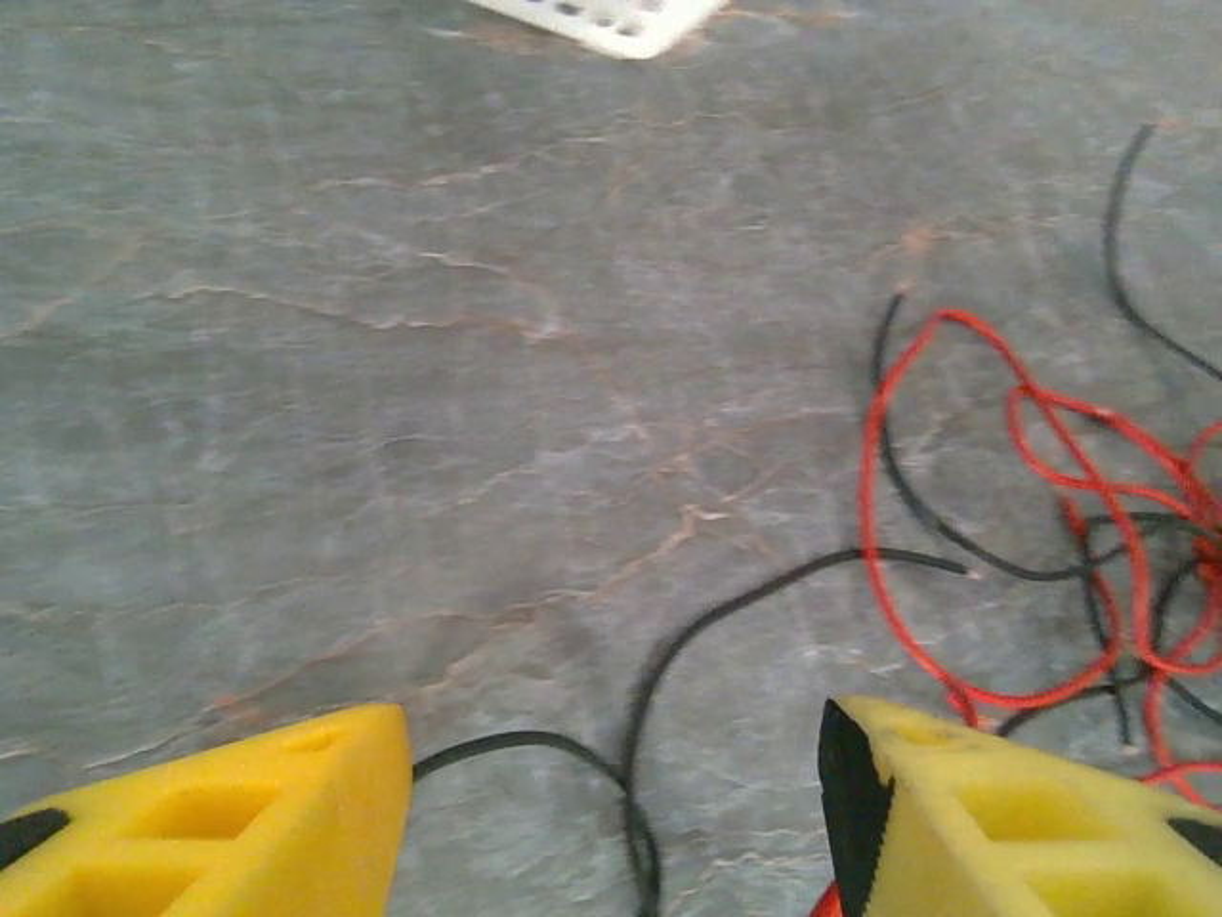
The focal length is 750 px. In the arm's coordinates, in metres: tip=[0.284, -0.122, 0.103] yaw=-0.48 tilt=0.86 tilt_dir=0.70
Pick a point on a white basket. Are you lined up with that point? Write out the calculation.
White basket: pixel (638, 29)
Going straight down, the gripper lands at: (457, 726)
Gap right in the image ≈ 0.040 m
Gap up in the image ≈ 0.203 m
Image right, in the arm's axes = (cos(yaw), sin(yaw)) = (cos(-0.48), sin(-0.48)) = (0.887, -0.462)
Image up, in the arm's axes = (-sin(yaw), cos(yaw)) = (0.462, 0.887)
Move = gap right × image right + gap up × image up = 0.040 × (0.887, -0.462) + 0.203 × (0.462, 0.887) = (0.129, 0.162) m
New position = tip + move = (0.284, -0.122) + (0.129, 0.162) = (0.413, 0.040) m
Distance to move = √(0.129² + 0.162²) = 0.207 m
Lined up (within 0.02 m)? 0.207 ≥ 0.02, so no
